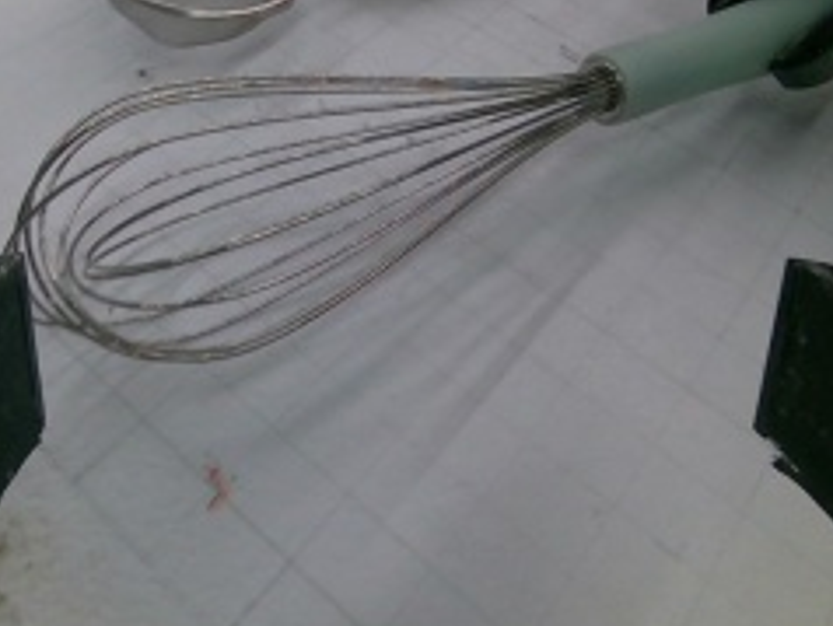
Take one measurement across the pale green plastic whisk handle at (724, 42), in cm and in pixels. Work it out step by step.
True size ≈ 2.1 cm
Edges: (715, 15), (737, 82)
Size in pixels = √((737 − 715)² + (82 − 15)²) = 71 px
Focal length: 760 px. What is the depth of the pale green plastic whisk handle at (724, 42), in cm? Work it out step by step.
Distance from the camera = focal length × true size / size in pixels = 760 × 2.1 / 71 = 22.5 cm
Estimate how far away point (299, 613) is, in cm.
15.9
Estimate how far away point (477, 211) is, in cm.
22.4
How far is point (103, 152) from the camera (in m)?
0.228
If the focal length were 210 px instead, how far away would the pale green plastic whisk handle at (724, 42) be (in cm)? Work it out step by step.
Distance from the camera = focal length × true size / size in pixels = 210 × 2.1 / 71 = 6.2 cm
